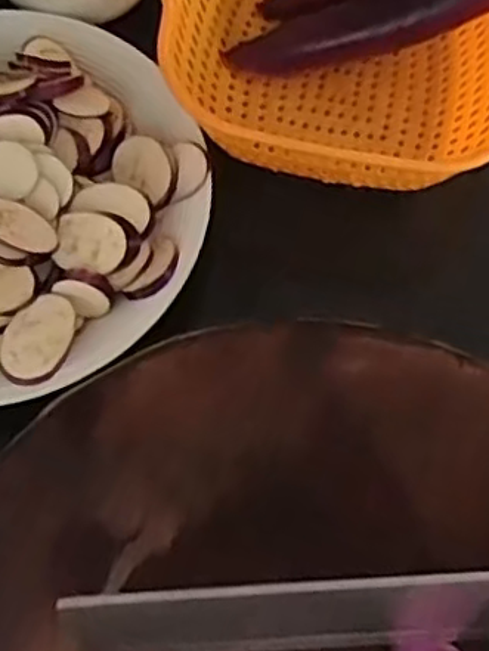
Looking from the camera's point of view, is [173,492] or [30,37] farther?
[30,37]

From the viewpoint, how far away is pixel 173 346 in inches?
16.32

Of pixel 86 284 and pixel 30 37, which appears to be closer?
pixel 86 284

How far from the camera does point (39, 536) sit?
38.7 cm

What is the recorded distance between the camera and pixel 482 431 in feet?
1.343

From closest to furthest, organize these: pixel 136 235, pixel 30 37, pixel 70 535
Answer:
1. pixel 70 535
2. pixel 136 235
3. pixel 30 37

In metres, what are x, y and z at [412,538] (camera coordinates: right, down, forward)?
(0.079, 0.099, 0.400)

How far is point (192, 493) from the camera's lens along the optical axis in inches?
15.75

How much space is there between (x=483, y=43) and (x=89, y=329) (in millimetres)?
280

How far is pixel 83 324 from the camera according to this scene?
1.443 ft

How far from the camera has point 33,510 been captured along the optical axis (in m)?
0.391

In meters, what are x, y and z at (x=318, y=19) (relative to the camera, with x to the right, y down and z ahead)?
(0.043, -0.178, 0.484)

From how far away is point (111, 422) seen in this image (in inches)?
15.96

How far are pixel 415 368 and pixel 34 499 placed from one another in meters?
0.189

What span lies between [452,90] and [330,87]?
74 millimetres

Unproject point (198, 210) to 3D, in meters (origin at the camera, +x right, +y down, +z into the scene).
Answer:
(-0.024, -0.061, 0.445)

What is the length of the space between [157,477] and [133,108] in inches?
8.36

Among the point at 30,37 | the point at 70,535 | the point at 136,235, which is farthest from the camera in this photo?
the point at 30,37

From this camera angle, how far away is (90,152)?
1.494 feet

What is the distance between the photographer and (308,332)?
41.6 cm

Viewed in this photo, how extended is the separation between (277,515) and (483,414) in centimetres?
11.1

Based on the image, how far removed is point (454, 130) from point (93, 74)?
0.211m

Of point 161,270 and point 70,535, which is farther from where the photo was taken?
point 161,270
